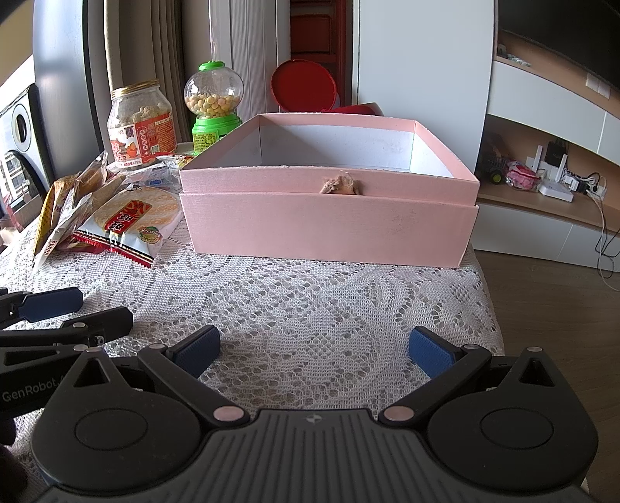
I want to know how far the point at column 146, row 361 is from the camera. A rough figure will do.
Its depth is about 7 centimeters.
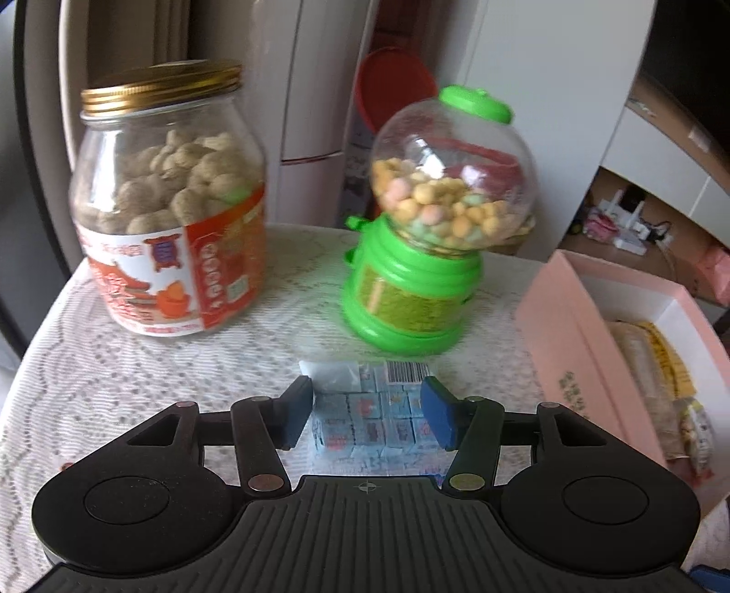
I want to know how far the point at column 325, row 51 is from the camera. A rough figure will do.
Its depth is about 43 centimeters.
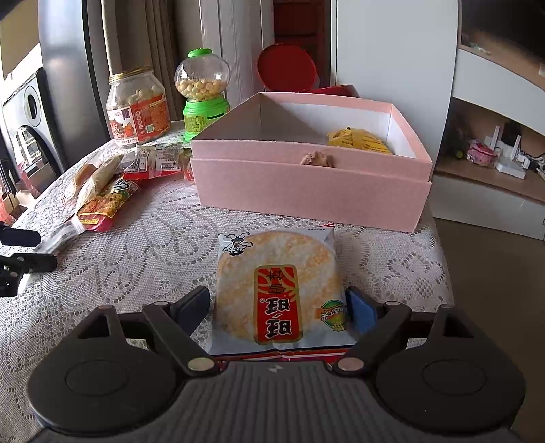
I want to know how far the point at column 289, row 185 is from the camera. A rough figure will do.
Its depth is about 20 centimeters.
